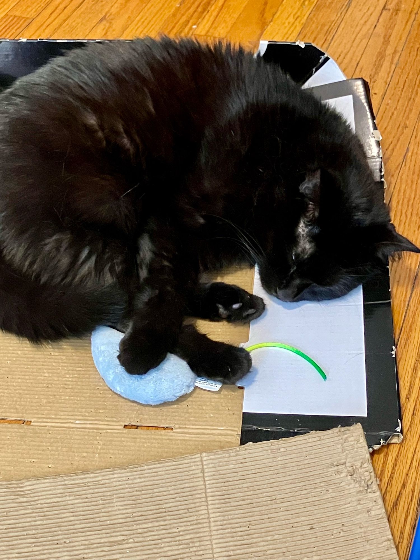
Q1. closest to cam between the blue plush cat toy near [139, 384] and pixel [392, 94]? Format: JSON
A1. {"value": "blue plush cat toy near [139, 384]"}

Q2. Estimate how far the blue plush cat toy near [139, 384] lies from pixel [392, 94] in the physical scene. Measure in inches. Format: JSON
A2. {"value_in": 19.5}

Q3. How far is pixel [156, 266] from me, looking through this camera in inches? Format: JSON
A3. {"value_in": 24.5}

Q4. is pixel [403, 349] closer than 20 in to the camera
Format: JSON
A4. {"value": false}

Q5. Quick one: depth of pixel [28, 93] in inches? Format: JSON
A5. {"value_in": 23.7}

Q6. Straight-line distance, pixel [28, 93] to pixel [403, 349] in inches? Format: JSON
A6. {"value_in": 17.3}

